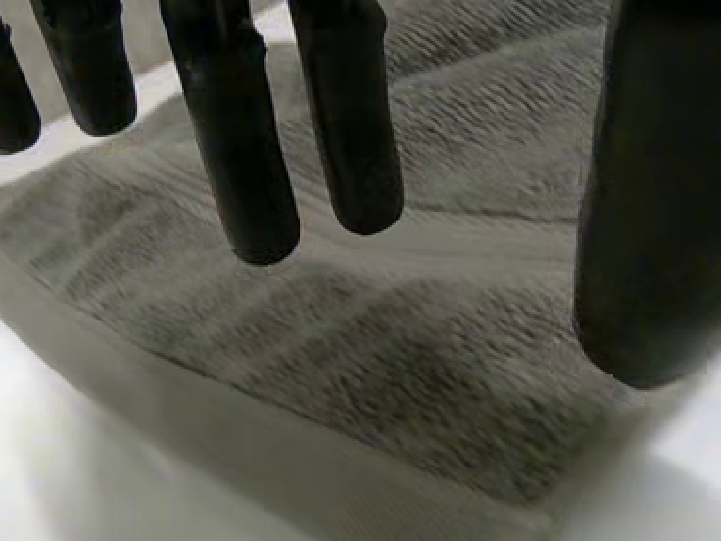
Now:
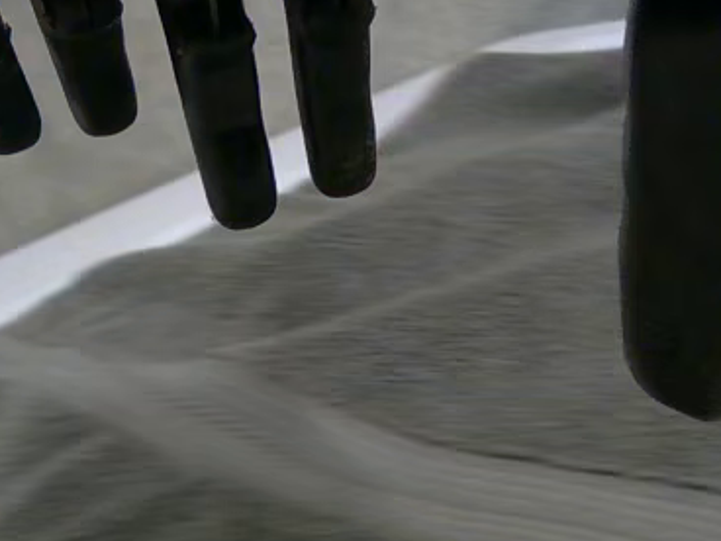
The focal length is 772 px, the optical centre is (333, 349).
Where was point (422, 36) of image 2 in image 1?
out of view
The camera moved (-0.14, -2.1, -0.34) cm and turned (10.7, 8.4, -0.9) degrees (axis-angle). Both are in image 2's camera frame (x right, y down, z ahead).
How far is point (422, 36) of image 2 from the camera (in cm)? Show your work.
In image 1: out of view, so can't triangulate
Depth by eye ≈ 87.5 cm
